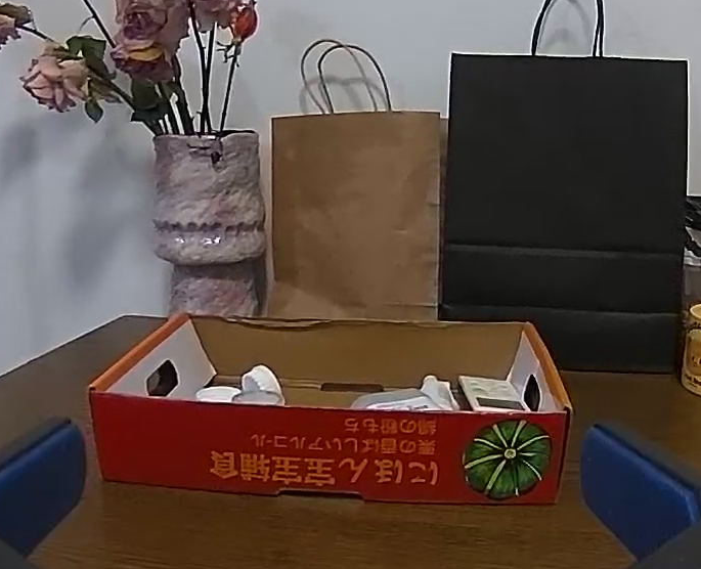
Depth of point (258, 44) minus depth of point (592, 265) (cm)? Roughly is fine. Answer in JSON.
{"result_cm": 15}
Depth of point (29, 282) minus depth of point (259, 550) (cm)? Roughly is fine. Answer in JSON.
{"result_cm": 63}
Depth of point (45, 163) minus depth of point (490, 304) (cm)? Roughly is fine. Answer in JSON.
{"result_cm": 23}
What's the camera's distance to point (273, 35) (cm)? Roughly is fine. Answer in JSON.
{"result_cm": 92}
